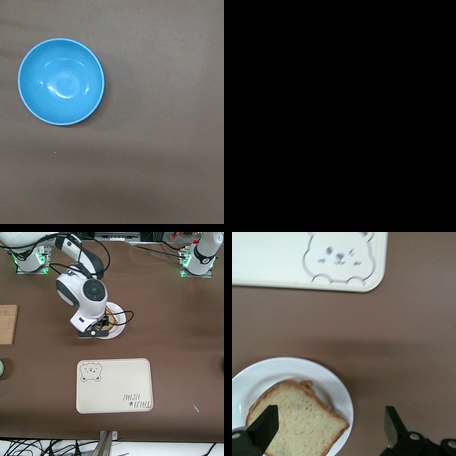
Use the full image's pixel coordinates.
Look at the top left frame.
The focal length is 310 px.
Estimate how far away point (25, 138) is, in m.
0.54
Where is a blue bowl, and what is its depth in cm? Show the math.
Location: (62, 82)
Opposite edges: (17, 82), (104, 82)
Size in the image = 104 - 17 = 87 px
Physical size ≈ 13.6 cm
Distance from the camera = focal length * physical size / size in the image = 310 * 13.6 / 87 = 48.5 cm
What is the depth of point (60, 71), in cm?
51.5
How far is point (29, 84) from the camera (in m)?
0.49
